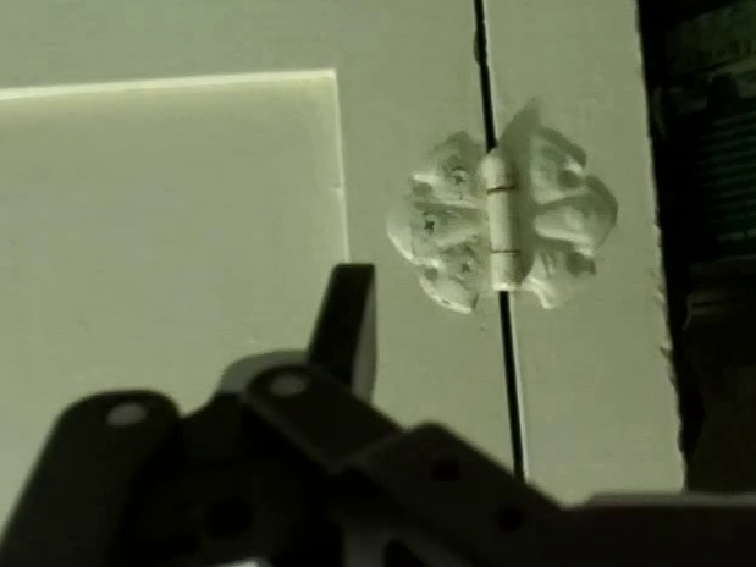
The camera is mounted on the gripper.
| the painted hinge depth value (cm) | 25.0 |
| the painted hinge width estimate (cm) | 4.0 |
| the painted hinge longest dimension (cm) | 6.5 |
